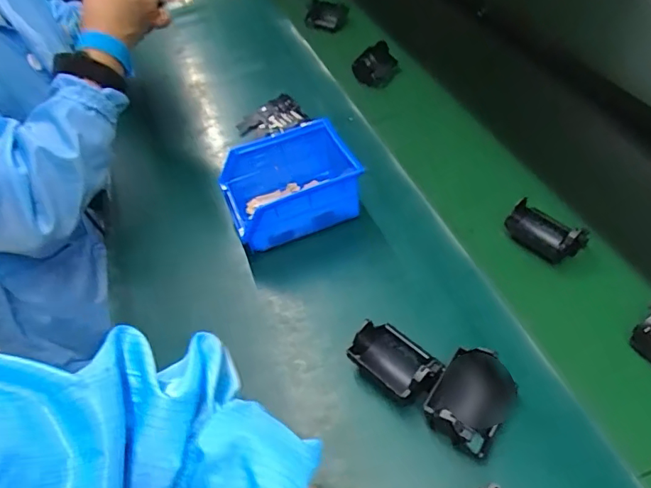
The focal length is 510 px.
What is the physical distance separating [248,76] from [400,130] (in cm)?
28.9

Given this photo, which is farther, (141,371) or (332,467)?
(332,467)

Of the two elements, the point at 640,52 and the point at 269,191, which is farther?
the point at 640,52

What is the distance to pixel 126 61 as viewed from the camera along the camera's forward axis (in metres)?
0.607

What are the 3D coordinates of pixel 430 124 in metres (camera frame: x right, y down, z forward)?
(0.148, -0.169, 0.719)

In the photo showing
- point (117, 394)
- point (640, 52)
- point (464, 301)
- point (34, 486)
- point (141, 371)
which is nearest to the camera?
point (34, 486)

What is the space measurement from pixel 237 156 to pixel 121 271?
18.5 centimetres

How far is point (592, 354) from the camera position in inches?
17.17

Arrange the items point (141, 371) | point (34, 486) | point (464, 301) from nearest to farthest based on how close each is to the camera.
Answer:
point (34, 486)
point (141, 371)
point (464, 301)

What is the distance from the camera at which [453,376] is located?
1.318ft

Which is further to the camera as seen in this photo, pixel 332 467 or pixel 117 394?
pixel 332 467

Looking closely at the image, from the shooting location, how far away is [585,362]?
427 millimetres

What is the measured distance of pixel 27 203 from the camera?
1.613 ft

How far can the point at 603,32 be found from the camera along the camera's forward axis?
919 millimetres

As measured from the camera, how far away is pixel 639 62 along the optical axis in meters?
0.905

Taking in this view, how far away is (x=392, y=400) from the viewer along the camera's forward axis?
1.377 feet

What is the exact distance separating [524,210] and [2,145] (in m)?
0.529

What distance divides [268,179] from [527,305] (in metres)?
0.317

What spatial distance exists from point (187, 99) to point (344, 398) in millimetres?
597

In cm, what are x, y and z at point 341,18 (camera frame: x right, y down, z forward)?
(2.9, -40.3, 91.0)

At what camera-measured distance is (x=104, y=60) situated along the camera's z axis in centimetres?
56.7

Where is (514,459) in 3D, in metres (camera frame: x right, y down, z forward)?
(0.138, 0.157, 0.371)

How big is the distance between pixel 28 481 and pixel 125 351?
9.2 centimetres
